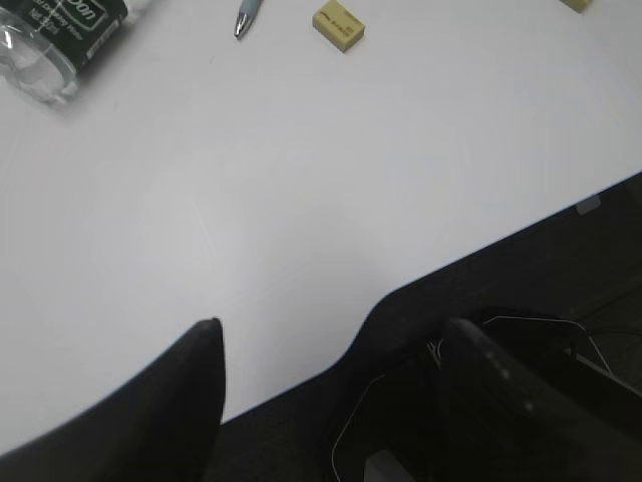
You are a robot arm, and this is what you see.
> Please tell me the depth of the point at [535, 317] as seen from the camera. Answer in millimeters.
Depth: 925 millimeters.
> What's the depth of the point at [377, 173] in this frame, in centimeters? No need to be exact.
Somewhere near 33 centimeters.
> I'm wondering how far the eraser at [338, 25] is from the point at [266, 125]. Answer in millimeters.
They're about 87 millimeters apart.
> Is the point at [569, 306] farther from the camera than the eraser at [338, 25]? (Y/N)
Y
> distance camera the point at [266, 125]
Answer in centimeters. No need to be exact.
Looks like 33 centimeters.
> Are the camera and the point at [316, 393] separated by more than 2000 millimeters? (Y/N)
N
